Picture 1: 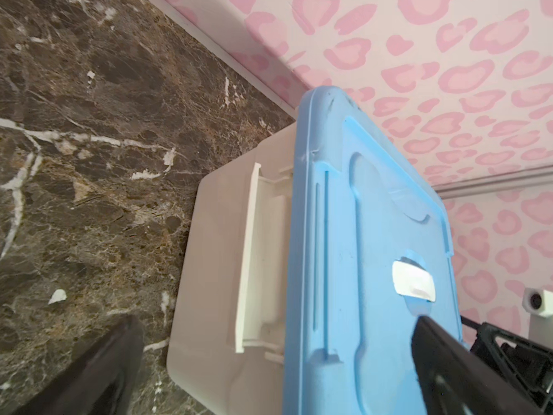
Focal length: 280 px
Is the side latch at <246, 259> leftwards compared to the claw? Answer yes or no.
Yes.
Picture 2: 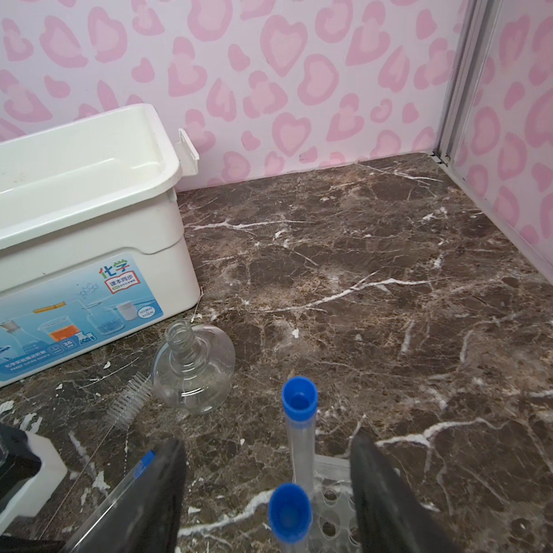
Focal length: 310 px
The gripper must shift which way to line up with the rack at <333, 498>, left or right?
Right.
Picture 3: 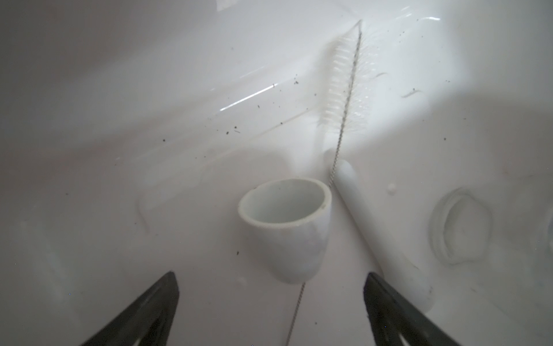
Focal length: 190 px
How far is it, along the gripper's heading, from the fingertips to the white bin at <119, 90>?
About 1.4 inches.
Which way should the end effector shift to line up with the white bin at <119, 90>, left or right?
Left.
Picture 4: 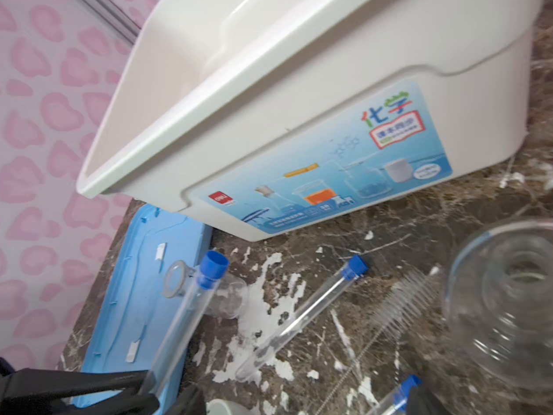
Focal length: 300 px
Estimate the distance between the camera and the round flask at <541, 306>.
About 4.8 inches.
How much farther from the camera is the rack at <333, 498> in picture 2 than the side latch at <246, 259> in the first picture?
3.4 inches.
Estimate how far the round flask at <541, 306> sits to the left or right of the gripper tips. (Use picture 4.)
Right by 4.0 inches.
